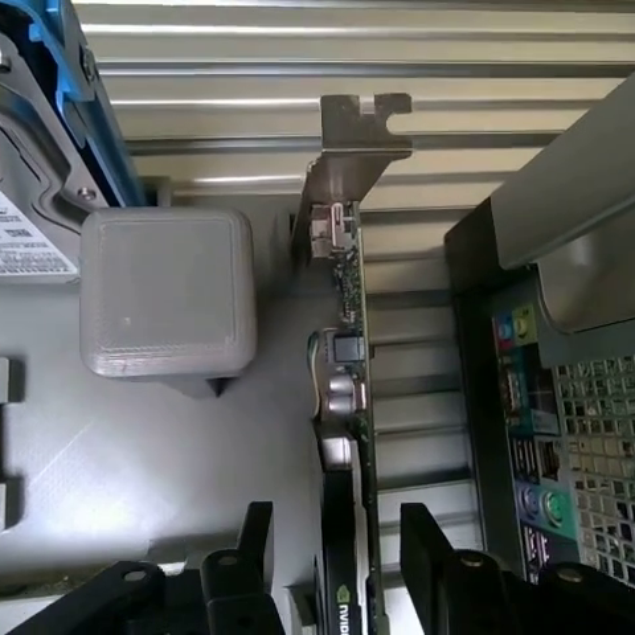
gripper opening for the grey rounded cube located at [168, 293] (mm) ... 28
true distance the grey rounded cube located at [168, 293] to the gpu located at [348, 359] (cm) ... 7.5
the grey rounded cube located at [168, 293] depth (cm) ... 8.4
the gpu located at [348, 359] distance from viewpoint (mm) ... 149
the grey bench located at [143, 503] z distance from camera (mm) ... 208
